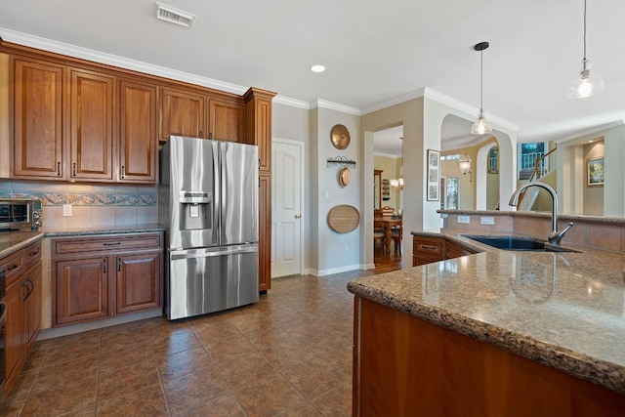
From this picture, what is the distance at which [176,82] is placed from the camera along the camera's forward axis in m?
3.20

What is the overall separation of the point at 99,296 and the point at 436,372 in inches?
114

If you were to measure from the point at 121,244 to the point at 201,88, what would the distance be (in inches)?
73.5

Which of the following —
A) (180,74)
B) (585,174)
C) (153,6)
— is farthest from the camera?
(585,174)

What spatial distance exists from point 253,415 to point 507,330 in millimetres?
1534

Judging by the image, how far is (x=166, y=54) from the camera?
3.01 metres

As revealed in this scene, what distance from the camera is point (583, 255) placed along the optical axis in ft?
4.98

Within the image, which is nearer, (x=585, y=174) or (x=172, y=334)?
(x=172, y=334)

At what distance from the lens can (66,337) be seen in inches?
99.2

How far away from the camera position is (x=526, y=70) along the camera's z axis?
3395 mm

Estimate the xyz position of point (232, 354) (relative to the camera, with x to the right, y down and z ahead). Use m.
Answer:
(-0.60, 1.10, 2.25)

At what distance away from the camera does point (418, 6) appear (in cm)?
225

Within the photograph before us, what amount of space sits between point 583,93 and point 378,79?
2.06 metres

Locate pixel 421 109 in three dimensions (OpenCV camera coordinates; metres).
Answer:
(1.43, -1.30, 3.93)

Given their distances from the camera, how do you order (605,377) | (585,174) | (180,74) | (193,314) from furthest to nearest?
(585,174) > (180,74) > (193,314) > (605,377)

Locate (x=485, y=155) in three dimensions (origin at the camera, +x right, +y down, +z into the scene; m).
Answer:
(4.30, -1.31, 7.42)

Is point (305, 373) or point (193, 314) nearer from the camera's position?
point (305, 373)

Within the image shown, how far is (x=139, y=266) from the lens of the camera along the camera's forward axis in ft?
9.13

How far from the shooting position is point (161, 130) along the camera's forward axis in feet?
10.3

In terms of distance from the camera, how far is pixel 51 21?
2465mm

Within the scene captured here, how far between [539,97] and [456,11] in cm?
295

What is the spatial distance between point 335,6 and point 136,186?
2643 mm

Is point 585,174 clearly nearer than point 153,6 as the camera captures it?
No
